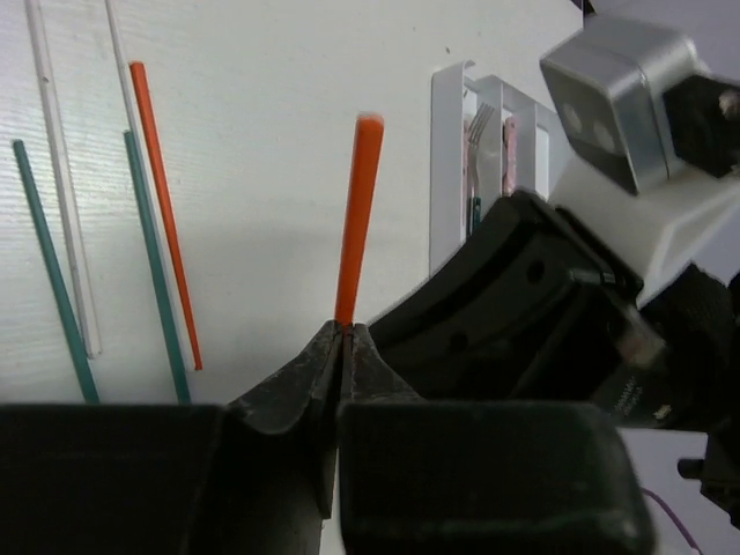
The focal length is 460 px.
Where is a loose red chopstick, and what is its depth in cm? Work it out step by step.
Location: (168, 220)
Edge pixels: (136, 61), (198, 369)
Size in pixels = sqrt((198 - 136)**2 + (369 - 61)**2) = 314 px
True size ~ 18.7 cm
Distance = focal length * true size / size in pixels = 460 * 18.7 / 314 = 27.4 cm
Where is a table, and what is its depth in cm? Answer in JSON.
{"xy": [289, 93], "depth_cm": 33.7}
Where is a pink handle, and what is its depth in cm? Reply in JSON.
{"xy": [509, 156], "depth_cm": 53.4}
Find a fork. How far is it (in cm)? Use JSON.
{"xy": [480, 125], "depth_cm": 49.8}
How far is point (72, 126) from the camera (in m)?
0.240
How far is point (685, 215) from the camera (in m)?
0.128
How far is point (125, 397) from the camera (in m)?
0.260
